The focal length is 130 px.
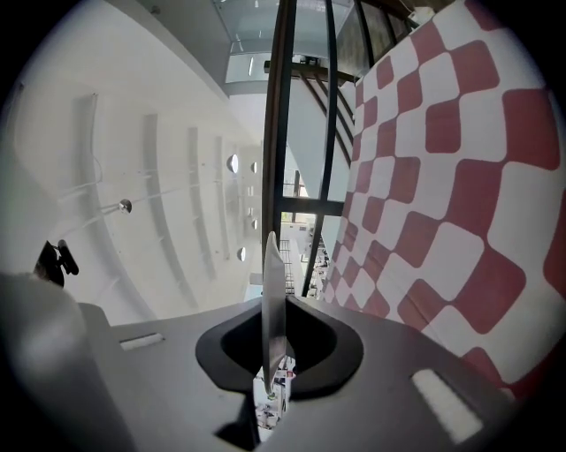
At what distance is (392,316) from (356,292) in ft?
0.431

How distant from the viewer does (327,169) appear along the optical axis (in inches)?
18.35

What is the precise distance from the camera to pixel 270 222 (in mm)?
517

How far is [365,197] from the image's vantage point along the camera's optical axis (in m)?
0.311

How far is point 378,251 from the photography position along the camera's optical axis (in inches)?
10.10

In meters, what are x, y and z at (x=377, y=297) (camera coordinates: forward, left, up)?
(0.236, -0.202, -0.154)

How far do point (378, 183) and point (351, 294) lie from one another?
1.004 ft

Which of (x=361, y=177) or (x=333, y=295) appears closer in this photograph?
(x=361, y=177)

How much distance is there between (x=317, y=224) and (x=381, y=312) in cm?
38.5

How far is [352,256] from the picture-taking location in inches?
14.20

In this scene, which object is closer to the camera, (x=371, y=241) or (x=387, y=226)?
(x=387, y=226)

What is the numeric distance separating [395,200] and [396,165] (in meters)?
0.071

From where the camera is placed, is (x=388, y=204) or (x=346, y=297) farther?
(x=346, y=297)

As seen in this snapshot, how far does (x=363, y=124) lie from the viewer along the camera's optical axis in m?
0.289

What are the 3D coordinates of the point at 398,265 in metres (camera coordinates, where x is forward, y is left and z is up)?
(0.195, -0.209, -0.070)

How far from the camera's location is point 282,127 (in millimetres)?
396

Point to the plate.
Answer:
[273,265]

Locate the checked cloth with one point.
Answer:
(442, 177)

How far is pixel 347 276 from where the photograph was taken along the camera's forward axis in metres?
0.376
